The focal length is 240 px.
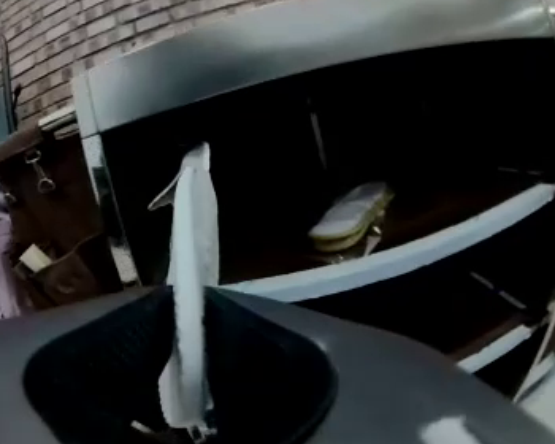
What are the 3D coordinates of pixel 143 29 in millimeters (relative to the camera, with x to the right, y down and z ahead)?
(-372, -588, 498)

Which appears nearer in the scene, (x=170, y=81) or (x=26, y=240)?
(x=170, y=81)

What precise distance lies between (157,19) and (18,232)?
2.334ft

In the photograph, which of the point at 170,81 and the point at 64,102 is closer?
the point at 170,81

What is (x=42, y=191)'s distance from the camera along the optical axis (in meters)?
0.218

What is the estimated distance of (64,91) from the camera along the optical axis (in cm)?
49.4

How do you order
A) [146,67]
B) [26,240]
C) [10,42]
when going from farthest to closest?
1. [10,42]
2. [26,240]
3. [146,67]

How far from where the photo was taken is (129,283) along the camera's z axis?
0.247 m

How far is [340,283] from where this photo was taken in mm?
302

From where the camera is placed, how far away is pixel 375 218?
402 millimetres

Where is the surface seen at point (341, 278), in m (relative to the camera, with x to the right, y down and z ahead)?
(0.076, 0.066, 0.301)

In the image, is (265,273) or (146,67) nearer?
(146,67)

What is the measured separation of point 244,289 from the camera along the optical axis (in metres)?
0.304

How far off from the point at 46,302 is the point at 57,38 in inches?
34.33

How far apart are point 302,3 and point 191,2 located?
24.42 inches

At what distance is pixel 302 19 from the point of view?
18.4 centimetres

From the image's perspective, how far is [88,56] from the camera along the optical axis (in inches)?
18.81

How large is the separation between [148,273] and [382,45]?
0.355 m

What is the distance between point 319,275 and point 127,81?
309mm

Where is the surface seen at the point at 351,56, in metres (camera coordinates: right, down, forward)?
(0.080, -0.149, 0.202)

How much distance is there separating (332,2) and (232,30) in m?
0.105

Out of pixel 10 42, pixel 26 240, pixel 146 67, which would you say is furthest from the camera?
pixel 10 42

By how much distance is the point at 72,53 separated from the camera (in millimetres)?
458
